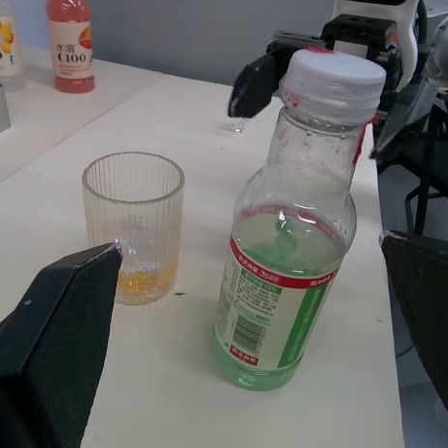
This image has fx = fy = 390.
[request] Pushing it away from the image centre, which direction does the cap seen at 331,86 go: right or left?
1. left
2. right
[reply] 2
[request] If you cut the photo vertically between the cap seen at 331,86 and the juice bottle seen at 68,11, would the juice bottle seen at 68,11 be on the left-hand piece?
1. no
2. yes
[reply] 2
